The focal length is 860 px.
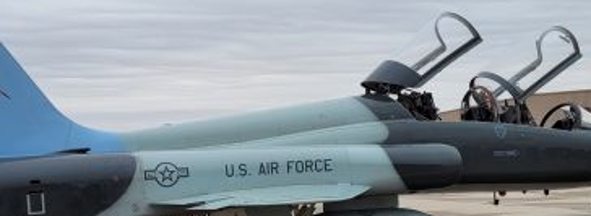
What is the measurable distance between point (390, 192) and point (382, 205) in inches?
14.3

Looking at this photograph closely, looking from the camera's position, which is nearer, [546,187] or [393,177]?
[393,177]

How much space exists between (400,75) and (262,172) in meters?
2.72

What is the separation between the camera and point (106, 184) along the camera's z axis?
8514 millimetres

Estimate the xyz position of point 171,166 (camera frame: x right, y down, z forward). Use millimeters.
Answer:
(-1277, 602, 8817)

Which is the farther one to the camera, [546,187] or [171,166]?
[546,187]

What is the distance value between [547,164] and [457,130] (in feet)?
4.69

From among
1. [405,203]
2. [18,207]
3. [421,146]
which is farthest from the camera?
[405,203]

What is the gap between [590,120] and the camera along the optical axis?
11980 mm

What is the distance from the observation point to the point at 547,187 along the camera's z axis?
37.0ft

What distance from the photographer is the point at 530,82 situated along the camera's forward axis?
1219 cm

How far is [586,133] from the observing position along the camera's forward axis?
1169 centimetres

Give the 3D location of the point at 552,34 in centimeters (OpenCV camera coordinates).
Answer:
(356, -101, 1249)

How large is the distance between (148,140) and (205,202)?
1341mm

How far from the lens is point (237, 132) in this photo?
9832 millimetres

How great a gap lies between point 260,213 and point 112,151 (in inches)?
70.2

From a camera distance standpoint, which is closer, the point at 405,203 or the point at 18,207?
the point at 18,207

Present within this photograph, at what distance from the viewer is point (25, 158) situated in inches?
339

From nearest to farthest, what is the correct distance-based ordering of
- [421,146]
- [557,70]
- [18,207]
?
[18,207] < [421,146] < [557,70]

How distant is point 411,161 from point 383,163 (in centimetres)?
34

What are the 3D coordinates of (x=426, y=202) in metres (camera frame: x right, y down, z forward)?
(3.68, 2.67, 24.92)

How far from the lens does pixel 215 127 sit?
984 cm

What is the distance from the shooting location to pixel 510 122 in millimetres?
11421
